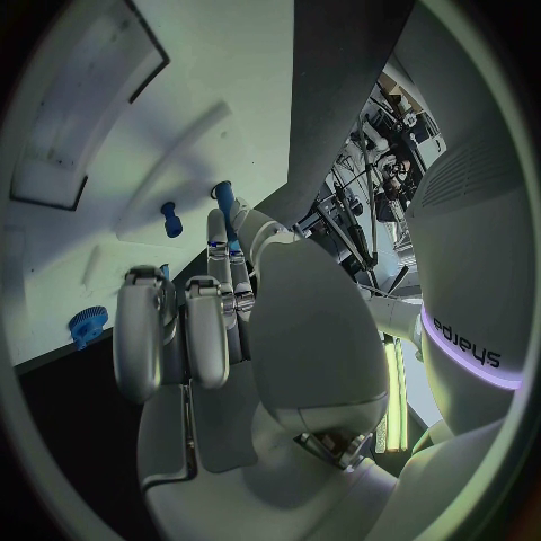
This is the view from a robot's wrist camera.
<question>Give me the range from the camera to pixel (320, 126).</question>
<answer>14.4 cm</answer>
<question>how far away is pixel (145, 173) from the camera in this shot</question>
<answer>6.8 cm</answer>
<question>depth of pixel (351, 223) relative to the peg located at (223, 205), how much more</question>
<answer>52.2 cm</answer>
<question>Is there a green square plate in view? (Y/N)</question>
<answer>N</answer>
